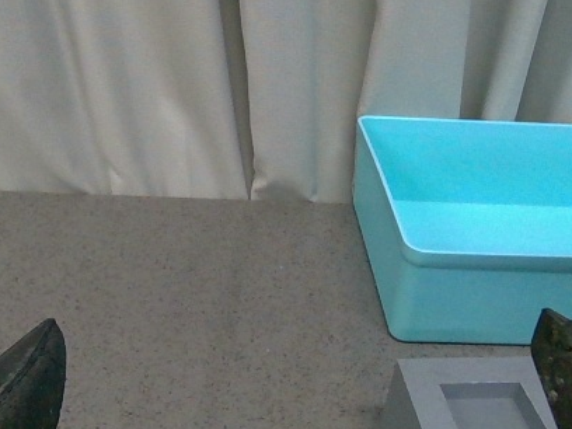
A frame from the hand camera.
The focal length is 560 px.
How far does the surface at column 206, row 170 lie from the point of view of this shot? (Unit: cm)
63.3
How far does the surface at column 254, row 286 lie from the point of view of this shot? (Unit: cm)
52.0
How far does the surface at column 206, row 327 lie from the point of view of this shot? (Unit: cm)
46.7
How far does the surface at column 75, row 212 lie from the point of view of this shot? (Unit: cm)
60.7
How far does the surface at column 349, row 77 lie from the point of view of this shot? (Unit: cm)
59.5
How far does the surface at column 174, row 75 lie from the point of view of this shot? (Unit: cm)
58.0
